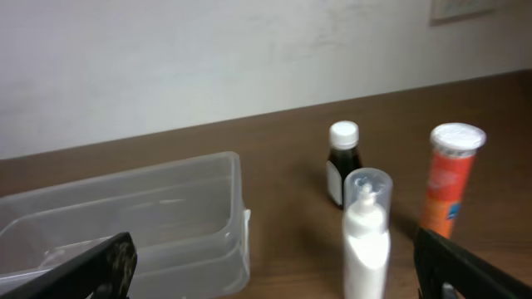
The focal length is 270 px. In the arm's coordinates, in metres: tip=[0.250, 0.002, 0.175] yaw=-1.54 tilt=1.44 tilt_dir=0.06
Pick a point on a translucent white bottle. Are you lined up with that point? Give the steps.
Translucent white bottle: pixel (366, 233)
Spot straight below the gripper: below the picture
Error right in the picture ≈ 0.057 m
Error up in the picture ≈ 0.062 m
Picture right, in the arm's axes = (cos(yaw), sin(yaw)) = (cos(-1.54), sin(-1.54)) = (0.031, -1.000)
Picture up, in the arm's axes = (-sin(yaw), cos(yaw)) = (1.000, 0.031)
Move = error right × picture right + error up × picture up = 0.057 × (0.031, -1.000) + 0.062 × (1.000, 0.031) = (0.064, -0.055) m
Goal = tip + move = (0.250, 0.002) + (0.064, -0.055) = (0.314, -0.053) m
Length of the move = √(0.064² + (-0.055)²) = 0.084 m
Lined up (within 0.02 m)? 0.084 ≥ 0.02, so no
